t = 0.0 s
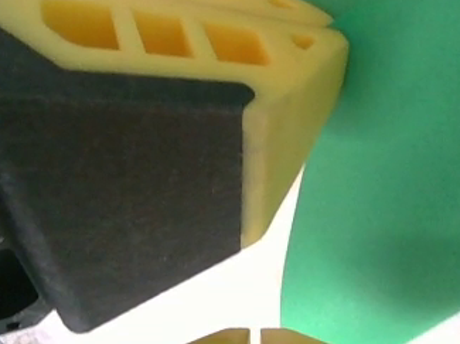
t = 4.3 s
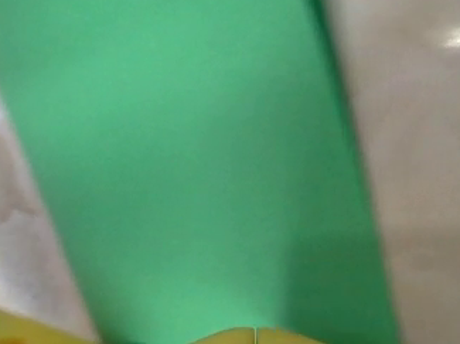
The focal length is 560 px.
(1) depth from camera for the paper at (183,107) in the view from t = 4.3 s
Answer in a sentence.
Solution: It's 9.5 cm away.
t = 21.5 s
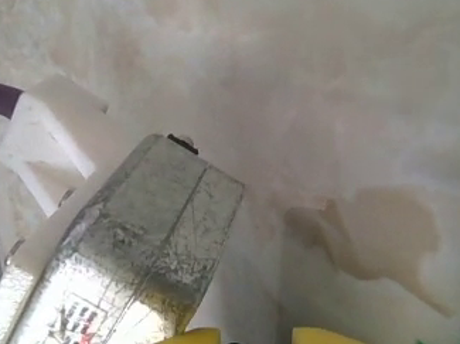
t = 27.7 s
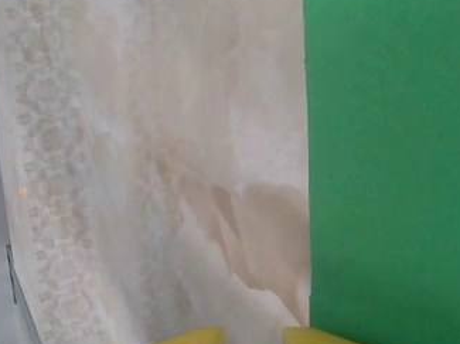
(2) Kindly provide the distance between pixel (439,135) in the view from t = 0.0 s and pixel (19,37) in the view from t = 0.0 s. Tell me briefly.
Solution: 6.7 cm
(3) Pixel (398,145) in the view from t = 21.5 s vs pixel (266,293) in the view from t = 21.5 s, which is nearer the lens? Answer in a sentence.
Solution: Pixel (398,145) in the view from t = 21.5 s sits closer.
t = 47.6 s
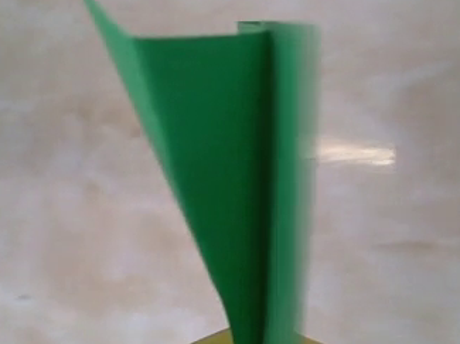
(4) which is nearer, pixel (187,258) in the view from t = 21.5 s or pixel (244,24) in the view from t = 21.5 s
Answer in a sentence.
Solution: Pixel (187,258) in the view from t = 21.5 s is closest.
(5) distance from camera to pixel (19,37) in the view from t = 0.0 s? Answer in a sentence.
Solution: That's 6.3 cm.
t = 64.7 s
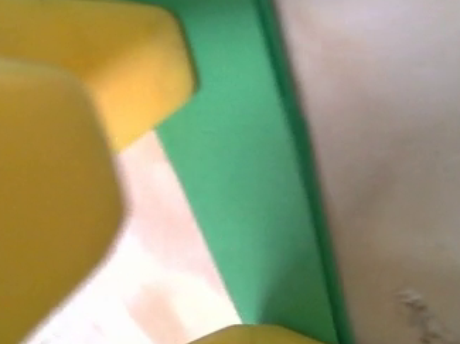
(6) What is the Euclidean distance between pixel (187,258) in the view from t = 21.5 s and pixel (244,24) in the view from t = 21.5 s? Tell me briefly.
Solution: Roughly 9.1 cm.
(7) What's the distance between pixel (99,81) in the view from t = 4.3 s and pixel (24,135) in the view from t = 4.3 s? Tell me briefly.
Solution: Around 4.3 cm, point to point.
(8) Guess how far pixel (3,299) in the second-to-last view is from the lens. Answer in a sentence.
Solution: The camera is 29.9 cm from pixel (3,299) in the second-to-last view.
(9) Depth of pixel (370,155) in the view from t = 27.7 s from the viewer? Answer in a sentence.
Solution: It's 8.1 cm away.
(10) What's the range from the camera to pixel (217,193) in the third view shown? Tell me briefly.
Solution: Estimated at 10.3 cm.
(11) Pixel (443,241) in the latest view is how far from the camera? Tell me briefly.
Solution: Maybe 6.3 cm.
